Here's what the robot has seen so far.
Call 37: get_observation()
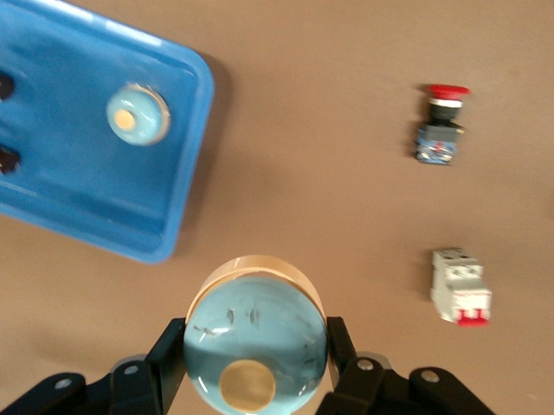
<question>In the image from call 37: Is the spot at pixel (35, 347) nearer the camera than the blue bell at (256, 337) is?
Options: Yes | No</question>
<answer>No</answer>
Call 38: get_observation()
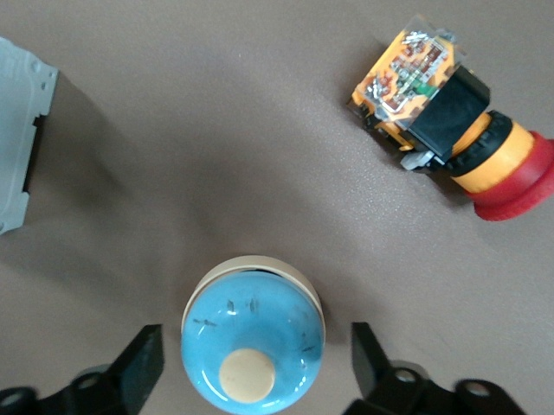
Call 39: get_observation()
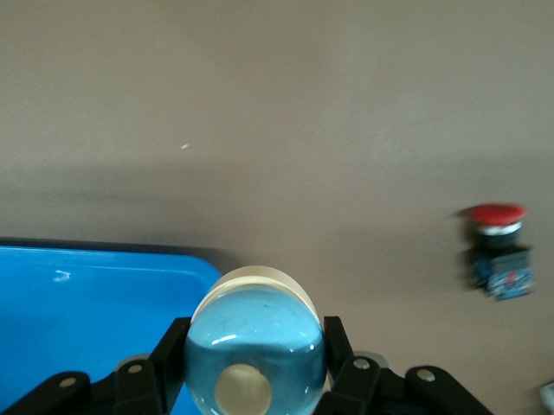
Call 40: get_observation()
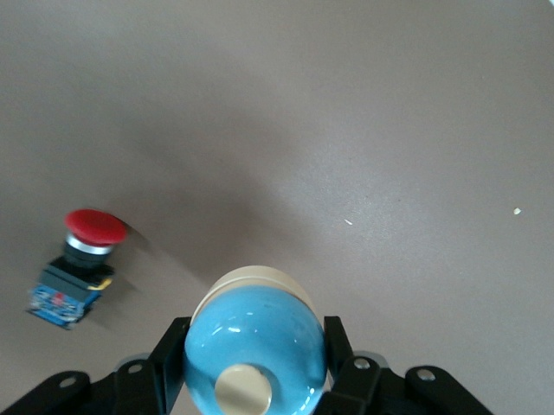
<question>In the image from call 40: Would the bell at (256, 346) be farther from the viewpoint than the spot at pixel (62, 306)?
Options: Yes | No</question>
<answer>No</answer>
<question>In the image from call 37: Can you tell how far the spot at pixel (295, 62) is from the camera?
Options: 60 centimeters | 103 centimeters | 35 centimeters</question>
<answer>35 centimeters</answer>
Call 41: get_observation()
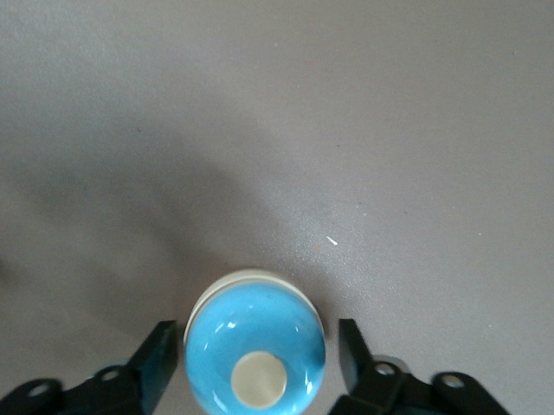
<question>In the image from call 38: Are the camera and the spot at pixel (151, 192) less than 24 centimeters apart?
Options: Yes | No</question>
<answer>Yes</answer>
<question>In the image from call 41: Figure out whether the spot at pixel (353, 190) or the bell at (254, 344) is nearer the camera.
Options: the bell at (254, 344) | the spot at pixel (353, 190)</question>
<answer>the bell at (254, 344)</answer>
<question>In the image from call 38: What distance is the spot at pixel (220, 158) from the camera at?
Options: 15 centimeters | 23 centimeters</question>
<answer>15 centimeters</answer>
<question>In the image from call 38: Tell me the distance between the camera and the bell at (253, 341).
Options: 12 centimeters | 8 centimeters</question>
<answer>12 centimeters</answer>
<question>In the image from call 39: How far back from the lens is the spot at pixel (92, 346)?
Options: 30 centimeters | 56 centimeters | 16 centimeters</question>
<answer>30 centimeters</answer>
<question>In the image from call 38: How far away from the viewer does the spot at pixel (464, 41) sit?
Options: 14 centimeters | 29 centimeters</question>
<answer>14 centimeters</answer>
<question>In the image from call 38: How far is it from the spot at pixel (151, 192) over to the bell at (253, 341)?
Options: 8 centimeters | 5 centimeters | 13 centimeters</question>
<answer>8 centimeters</answer>
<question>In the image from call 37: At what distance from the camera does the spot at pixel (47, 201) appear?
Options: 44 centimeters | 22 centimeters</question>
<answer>44 centimeters</answer>
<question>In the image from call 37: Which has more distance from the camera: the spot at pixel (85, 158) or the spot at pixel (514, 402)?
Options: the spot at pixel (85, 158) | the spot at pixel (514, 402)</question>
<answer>the spot at pixel (514, 402)</answer>
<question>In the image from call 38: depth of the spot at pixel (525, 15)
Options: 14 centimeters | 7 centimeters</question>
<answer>14 centimeters</answer>
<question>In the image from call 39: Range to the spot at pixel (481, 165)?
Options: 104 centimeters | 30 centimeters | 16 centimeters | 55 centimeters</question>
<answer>30 centimeters</answer>
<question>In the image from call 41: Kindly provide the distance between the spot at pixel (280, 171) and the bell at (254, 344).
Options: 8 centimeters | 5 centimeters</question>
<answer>8 centimeters</answer>
